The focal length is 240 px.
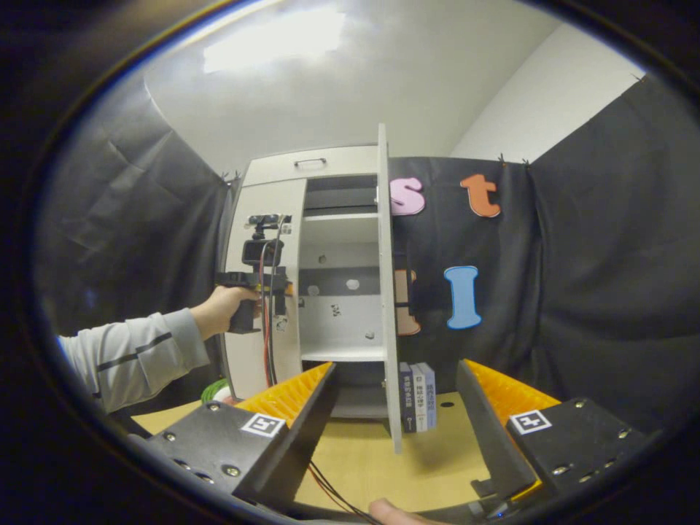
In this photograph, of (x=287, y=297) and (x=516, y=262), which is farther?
(x=516, y=262)

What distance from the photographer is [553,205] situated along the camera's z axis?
0.823 meters

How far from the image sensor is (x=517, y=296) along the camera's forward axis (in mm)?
894

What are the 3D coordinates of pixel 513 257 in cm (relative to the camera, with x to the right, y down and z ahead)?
(78.9, -3.2, 93.3)

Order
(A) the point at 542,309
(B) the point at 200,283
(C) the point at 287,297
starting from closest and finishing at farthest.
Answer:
(C) the point at 287,297 < (A) the point at 542,309 < (B) the point at 200,283

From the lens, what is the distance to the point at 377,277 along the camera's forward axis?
3.083 feet

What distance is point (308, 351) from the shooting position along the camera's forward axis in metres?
0.682

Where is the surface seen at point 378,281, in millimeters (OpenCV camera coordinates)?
(113, 86, 937)

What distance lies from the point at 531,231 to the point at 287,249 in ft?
3.781

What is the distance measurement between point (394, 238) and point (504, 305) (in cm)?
64.7

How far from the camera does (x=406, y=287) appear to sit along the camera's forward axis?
0.982m

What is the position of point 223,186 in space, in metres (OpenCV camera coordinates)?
(-0.788, -0.511, 1.198)

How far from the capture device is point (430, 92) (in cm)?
162.3

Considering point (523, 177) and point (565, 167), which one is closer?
point (565, 167)

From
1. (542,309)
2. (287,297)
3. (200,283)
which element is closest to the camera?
(287,297)

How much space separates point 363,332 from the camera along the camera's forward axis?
2.957 ft

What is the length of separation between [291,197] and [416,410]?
0.875m

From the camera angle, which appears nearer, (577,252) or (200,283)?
(577,252)

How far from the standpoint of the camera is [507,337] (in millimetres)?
881

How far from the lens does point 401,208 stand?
1095mm

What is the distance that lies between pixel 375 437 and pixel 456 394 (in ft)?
1.649

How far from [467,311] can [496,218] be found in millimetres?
578

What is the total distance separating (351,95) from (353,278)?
78.59 inches
